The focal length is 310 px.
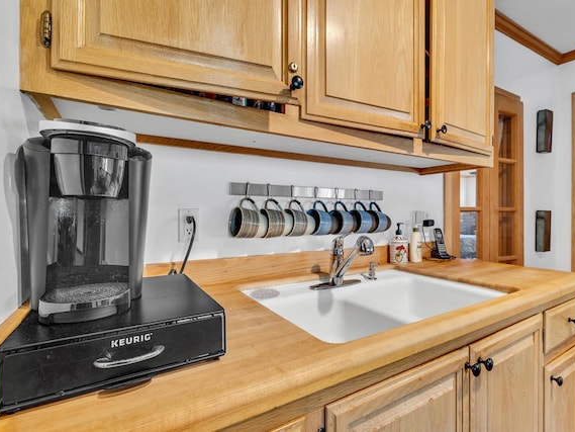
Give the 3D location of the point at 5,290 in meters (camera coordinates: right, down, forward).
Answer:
(-0.45, 0.12, 0.48)

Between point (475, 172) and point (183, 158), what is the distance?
1.79 m

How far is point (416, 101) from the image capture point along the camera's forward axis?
1096mm

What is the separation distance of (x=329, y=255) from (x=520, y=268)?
855mm

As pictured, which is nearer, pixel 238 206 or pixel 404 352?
pixel 404 352

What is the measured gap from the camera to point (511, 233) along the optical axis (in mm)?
2200

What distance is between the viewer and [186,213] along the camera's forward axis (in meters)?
1.07

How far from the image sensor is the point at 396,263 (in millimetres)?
1516

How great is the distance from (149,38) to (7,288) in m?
0.53

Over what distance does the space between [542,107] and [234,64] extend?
8.68 feet

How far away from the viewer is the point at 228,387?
0.48 m

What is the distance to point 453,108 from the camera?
1.21 metres

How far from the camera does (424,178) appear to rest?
1720 mm

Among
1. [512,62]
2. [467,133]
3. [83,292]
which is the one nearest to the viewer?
[83,292]

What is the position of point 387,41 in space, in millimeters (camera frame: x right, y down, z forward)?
(323, -564, 1022)

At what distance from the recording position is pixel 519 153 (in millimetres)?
2207

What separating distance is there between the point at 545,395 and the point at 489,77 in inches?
49.6

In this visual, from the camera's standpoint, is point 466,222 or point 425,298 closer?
point 425,298

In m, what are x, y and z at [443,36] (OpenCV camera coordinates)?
(0.57, -0.65, 1.16)

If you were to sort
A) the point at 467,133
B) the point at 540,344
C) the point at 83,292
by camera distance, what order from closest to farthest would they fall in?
the point at 83,292 → the point at 540,344 → the point at 467,133

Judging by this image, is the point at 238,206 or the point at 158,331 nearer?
the point at 158,331

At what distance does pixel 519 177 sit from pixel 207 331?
2.44 metres

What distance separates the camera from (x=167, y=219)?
1.04 m
